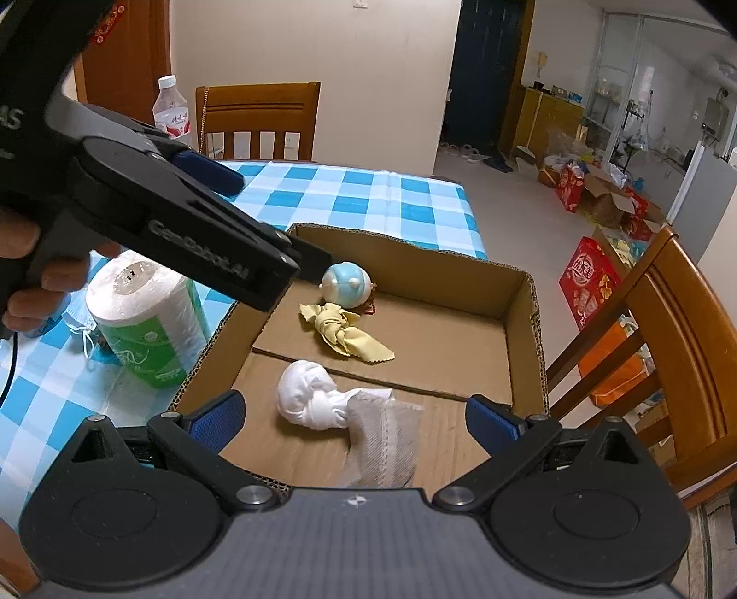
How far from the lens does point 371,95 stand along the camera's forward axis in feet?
5.75

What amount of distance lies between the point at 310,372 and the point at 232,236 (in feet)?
0.57

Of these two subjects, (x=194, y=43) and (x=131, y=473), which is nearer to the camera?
(x=131, y=473)

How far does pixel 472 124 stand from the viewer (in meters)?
3.30

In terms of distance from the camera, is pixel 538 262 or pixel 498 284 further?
pixel 538 262

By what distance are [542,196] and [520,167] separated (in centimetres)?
64.3

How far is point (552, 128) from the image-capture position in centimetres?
275.7

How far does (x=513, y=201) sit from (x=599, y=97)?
2189mm

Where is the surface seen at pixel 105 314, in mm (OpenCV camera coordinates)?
(-200, -2, 218)

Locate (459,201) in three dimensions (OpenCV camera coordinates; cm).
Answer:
(19.0, -21.7, 59.7)

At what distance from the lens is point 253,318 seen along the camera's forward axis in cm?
30.0

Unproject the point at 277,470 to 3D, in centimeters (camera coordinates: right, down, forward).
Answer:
(-6.2, 11.7, 24.0)

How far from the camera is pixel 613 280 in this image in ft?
4.11

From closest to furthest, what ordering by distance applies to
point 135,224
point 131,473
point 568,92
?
point 131,473 → point 135,224 → point 568,92

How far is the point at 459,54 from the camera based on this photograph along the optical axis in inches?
109.19

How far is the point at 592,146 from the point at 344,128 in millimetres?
2964

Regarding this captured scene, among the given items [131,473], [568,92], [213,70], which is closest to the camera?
[131,473]

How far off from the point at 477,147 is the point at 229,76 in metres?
2.62

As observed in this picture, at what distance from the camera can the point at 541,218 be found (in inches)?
89.80

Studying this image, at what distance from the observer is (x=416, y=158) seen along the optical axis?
79.53 inches

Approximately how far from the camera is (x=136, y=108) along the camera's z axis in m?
1.62

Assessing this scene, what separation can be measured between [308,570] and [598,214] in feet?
10.63

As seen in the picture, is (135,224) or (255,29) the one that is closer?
(135,224)
